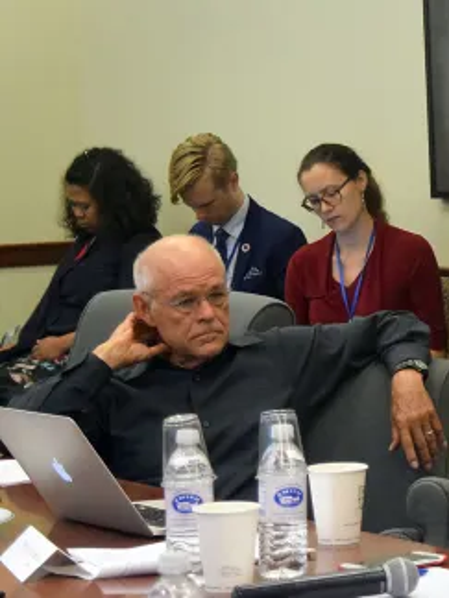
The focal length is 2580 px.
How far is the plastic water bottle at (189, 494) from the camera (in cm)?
384.4
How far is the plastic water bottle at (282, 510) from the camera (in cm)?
383.7
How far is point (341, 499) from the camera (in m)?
3.952
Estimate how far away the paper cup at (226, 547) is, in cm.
350.2
